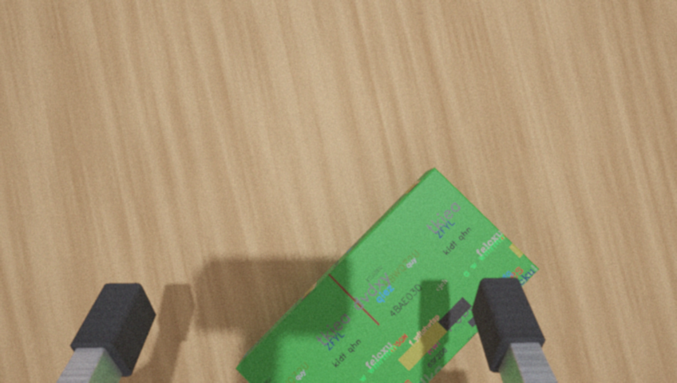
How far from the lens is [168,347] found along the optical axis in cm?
20.0

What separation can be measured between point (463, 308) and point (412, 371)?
0.115ft

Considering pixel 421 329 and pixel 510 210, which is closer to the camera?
pixel 421 329

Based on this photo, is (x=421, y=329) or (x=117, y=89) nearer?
(x=421, y=329)

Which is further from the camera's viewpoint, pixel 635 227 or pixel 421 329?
pixel 635 227

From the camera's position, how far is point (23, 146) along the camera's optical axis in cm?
20.6

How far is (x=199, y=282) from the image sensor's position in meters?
0.20

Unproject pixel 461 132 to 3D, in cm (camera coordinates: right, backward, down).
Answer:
(6.1, -20.1, -2.9)

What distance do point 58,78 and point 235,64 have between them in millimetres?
91

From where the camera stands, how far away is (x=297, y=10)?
0.675 feet

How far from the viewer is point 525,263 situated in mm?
177

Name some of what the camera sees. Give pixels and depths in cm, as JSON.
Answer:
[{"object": "box", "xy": [392, 296], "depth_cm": 17.7}]

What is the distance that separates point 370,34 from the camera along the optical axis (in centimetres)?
20.4

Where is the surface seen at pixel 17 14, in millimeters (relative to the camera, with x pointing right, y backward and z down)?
(-165, -208, -91)

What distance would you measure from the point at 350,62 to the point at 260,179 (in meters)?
0.07

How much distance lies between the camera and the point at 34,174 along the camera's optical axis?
20.5 centimetres

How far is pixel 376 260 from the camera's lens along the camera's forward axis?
0.584 ft

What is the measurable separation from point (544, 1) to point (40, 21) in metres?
0.26
